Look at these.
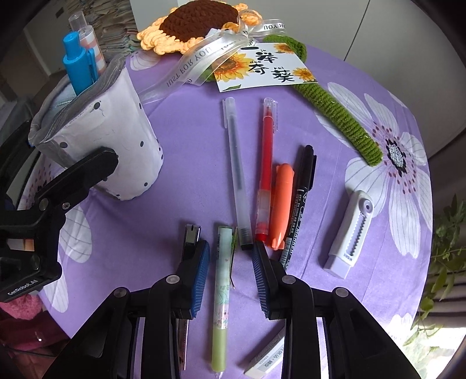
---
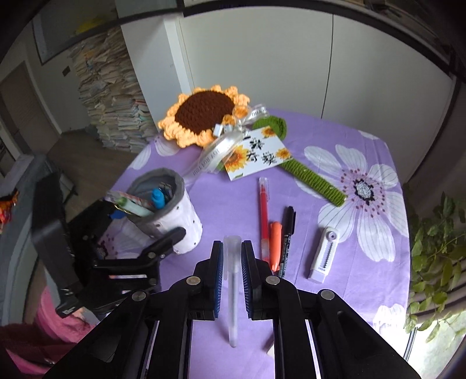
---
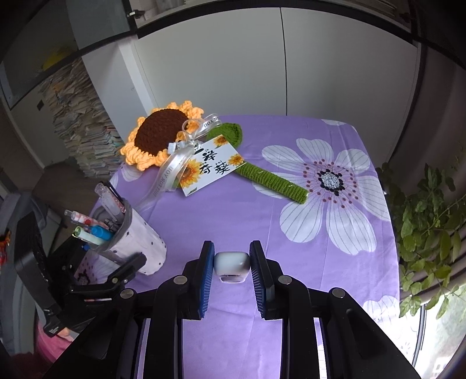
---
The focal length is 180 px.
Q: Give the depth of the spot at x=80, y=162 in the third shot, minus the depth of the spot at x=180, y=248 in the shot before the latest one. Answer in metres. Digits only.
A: 0.931
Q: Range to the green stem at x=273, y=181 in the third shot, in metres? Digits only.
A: 0.261
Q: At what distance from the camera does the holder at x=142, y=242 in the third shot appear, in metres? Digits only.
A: 0.188
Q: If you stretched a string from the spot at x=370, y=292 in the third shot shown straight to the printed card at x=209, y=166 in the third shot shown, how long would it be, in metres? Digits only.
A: 0.307
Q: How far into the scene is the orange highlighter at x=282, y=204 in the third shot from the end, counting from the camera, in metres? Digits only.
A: 0.126
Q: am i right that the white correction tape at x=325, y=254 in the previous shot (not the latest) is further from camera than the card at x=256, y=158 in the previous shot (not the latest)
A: No.
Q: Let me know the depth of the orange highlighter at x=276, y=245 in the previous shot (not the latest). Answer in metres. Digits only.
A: 0.217
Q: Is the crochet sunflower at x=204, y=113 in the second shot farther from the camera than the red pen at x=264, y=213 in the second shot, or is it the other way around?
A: crochet sunflower
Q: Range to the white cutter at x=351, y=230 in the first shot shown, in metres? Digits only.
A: 0.117
